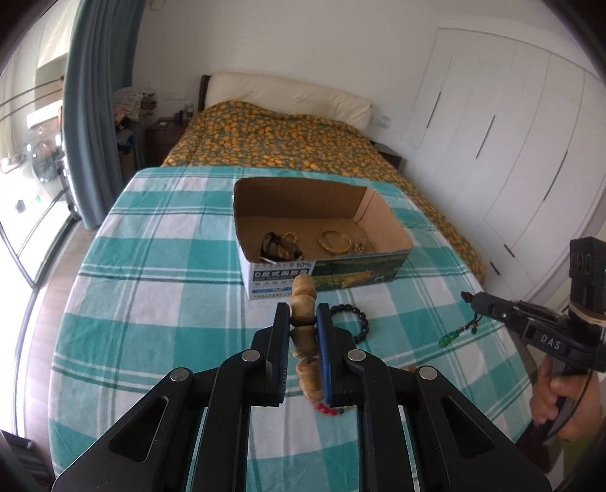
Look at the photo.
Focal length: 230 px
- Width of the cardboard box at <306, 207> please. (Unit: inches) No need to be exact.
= 12
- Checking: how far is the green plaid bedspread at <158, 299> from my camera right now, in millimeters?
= 291
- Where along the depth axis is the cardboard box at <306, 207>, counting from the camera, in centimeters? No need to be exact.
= 49
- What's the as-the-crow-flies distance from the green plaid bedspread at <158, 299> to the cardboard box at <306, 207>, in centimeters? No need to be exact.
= 33
